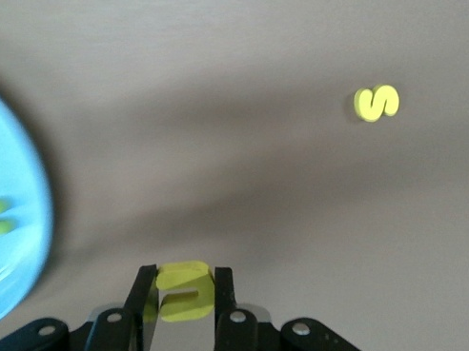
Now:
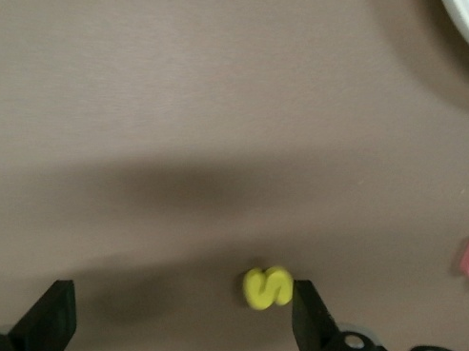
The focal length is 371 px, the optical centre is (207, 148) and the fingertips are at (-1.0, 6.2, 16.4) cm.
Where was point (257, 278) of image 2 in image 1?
[365, 94]
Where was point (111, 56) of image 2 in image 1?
out of view
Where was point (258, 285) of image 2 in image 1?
[368, 100]
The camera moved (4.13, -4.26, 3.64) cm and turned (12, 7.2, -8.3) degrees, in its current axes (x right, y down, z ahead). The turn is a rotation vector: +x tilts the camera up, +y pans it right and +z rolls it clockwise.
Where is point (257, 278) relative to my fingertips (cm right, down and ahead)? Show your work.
Same point in image 1: (365, 94)
Lens distortion: small
Without the rotation = (365, 94) rotated by (-12, -7.2, 8.3) degrees = (312, 192)
Parallax in y = 192 - 278 = -86 px
Pixels from centre = 192 - 148 = 44 px
Depth = (focal length * move down - pixels from centre * move ahead) / parallax = (371 * (-4.26) - 44 * 3.64) / (-86) = (-1580.46 - 160.16) / (-86) = -1740.62 / (-86) = 20.2 cm
Right of the camera = (x - centre x) * depth / focal length = (257 - 207) * 20.2 / 371 = 2.7 cm
Down from the camera = (y - centre y) * depth / focal length = (278 - 148) * 20.2 / 371 = 7.1 cm
Offset = (right, down, depth) - fingertips = (2.7, 7.1, 20.2) - (-1.0, 6.2, 16.4) = (3.7, 0.9, 3.8) cm
Between the fingers? no
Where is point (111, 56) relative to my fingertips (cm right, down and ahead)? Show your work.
Same point in image 1: out of view, so can't triangulate
Depth ≈ 18.6 cm
Right of the camera = (x - centre x) * depth / focal length = (111 - 207) * 18.6 / 371 = -4.8 cm
Down from the camera = (y - centre y) * depth / focal length = (56 - 148) * 18.6 / 371 = -4.6 cm
Offset = (right, down, depth) - fingertips = (-4.8, -4.6, 18.6) - (-1.0, 6.2, 16.4) = (-3.8, -10.8, 2.2) cm
Between the fingers? no
